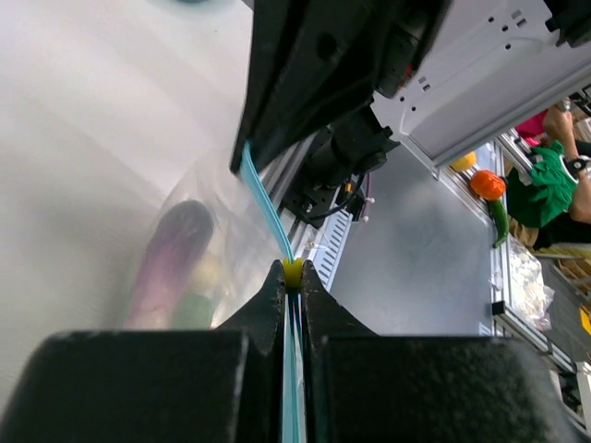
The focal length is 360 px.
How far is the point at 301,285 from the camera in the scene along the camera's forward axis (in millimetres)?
117

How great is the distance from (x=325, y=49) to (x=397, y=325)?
0.490 m

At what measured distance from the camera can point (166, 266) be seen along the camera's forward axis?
364 millimetres

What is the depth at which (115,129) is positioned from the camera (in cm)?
40.3

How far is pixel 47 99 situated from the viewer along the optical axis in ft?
1.218

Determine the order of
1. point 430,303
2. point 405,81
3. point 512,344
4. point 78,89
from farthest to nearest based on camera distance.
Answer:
point 430,303
point 78,89
point 405,81
point 512,344

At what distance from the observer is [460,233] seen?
0.777 meters

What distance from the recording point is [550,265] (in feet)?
11.573

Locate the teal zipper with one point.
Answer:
(266, 205)

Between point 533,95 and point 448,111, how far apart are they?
151mm

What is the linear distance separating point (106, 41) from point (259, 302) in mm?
483

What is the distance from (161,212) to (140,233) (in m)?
0.034

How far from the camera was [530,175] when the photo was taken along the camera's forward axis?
123.5 cm

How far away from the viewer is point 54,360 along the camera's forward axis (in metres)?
0.033

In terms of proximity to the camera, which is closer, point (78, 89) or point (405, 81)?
point (405, 81)

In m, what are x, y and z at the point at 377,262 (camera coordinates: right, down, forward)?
(0.125, 0.061, 0.575)

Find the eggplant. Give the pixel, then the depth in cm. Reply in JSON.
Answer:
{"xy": [172, 260], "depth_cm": 37.2}

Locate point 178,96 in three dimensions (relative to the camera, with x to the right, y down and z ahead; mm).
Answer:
(-159, -170, 476)

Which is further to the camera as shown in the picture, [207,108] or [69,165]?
[207,108]
